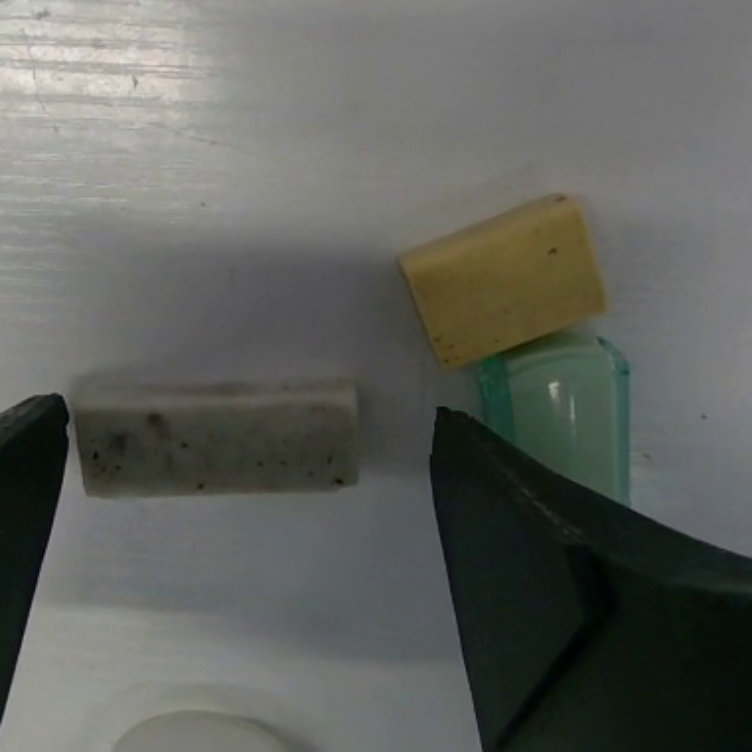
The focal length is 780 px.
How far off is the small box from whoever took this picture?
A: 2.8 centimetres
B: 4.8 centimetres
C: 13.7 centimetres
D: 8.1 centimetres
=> C
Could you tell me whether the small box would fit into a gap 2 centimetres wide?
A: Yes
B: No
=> B
